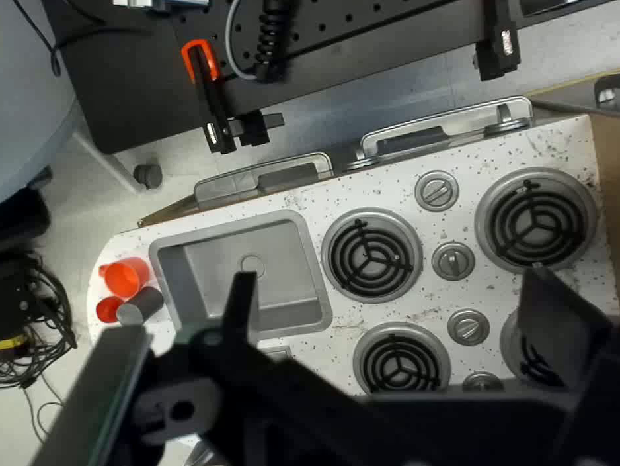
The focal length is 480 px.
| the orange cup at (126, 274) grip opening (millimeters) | 65 |
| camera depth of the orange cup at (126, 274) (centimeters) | 70.7 |
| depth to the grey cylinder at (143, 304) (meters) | 0.698 |
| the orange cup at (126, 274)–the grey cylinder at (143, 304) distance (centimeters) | 5.1 |
